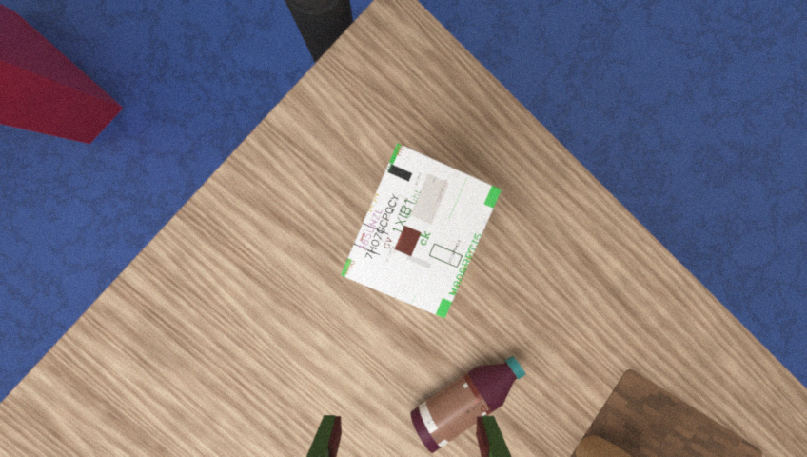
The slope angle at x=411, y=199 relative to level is 0 degrees.
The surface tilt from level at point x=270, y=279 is 0 degrees.
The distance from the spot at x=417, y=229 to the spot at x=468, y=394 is 30.0 cm.
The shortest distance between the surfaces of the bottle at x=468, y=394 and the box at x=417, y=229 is 15.6 cm.
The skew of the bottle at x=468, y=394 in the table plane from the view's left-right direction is 34 degrees.
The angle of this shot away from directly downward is 4 degrees.
